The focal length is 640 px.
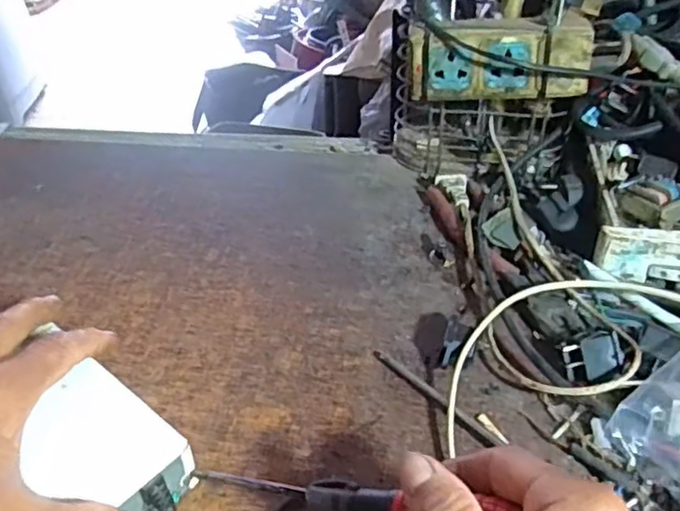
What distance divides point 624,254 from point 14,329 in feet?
1.291

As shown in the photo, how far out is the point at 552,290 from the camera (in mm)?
443

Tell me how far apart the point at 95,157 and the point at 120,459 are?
0.376m

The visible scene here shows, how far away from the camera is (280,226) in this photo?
0.523 metres

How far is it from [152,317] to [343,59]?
1563 millimetres

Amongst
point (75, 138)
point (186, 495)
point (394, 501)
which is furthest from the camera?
point (75, 138)

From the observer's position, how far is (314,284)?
47.0 cm

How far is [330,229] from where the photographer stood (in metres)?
0.521

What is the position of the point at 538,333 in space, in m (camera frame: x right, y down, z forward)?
(0.133, 0.052, 0.428)

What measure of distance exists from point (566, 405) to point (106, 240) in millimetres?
359

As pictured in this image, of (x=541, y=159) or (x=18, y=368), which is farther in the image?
(x=541, y=159)

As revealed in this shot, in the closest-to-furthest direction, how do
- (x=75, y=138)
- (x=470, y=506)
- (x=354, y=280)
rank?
1. (x=470, y=506)
2. (x=354, y=280)
3. (x=75, y=138)

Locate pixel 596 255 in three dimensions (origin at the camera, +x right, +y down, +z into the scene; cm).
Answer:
(18.6, 0.0, 46.4)

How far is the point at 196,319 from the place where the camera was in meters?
0.445

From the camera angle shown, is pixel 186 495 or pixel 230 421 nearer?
pixel 186 495

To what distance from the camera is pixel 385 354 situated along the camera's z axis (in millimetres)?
414

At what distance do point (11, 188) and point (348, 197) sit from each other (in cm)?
29.9

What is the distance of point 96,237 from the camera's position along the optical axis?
1.694 feet

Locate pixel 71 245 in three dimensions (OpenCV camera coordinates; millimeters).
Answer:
(-211, -8, 506)

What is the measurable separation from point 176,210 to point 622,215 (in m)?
0.357

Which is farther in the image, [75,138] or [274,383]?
[75,138]

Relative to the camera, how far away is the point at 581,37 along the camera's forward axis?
1.527ft

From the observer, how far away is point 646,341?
39.9 centimetres
